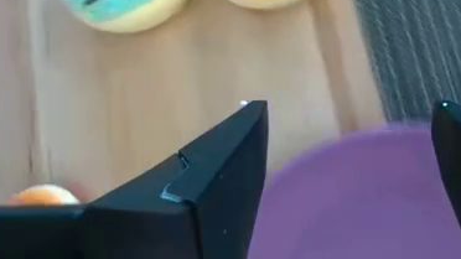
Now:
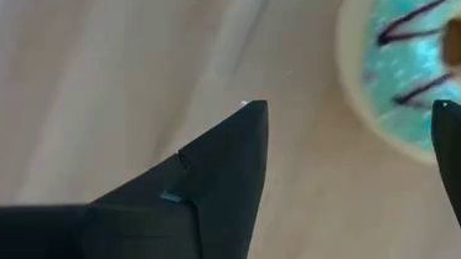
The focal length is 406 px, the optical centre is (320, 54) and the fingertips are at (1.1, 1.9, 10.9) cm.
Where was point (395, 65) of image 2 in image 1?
out of view
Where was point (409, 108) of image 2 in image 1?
[95, 3]
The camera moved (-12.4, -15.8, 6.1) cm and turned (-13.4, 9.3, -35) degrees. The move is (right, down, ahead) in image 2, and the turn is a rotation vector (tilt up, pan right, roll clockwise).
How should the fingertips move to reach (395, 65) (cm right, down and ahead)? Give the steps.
Same point in image 1: out of view, so can't triangulate
Depth by eye ≈ 12.3 cm
Right of the camera = (x − centre x) × depth / focal length = (395 − 320) × 12.3 / 406 = 2.3 cm
Down from the camera = (y − centre y) × depth / focal length = (65 − 54) × 12.3 / 406 = 0.3 cm
Offset = (right, down, depth) − fingertips = (2.3, 0.3, 12.3) − (1.1, 1.9, 10.9) = (1.2, -1.6, 1.4) cm
Between the fingers? no
